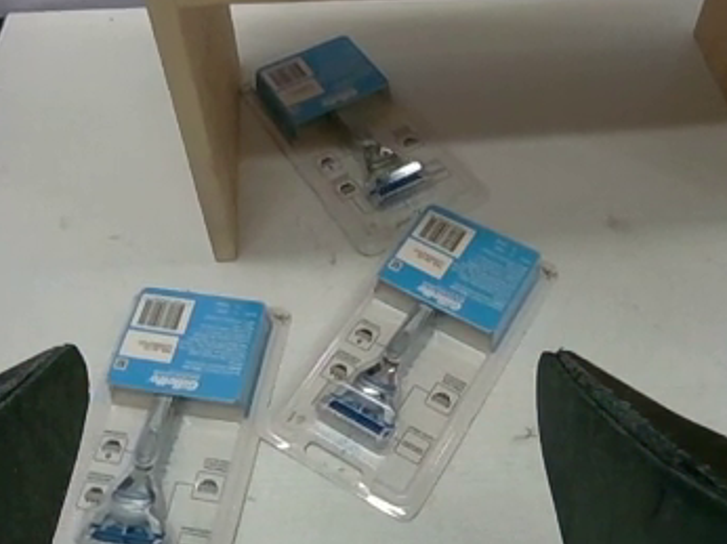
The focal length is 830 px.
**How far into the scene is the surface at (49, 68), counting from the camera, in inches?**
about 26.5 in

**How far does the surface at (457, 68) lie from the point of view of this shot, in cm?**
about 65.7 cm

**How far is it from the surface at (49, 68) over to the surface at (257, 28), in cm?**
about 17.5 cm

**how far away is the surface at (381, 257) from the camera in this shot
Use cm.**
about 54.7 cm

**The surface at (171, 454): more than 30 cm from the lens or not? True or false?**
true

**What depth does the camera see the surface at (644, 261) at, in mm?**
about 541 mm

